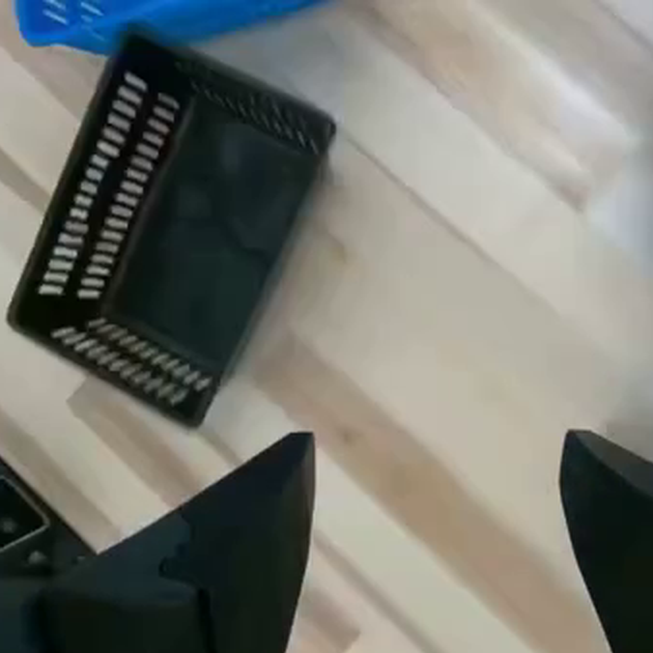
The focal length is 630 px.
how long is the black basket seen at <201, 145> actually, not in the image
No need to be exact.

About 156mm.

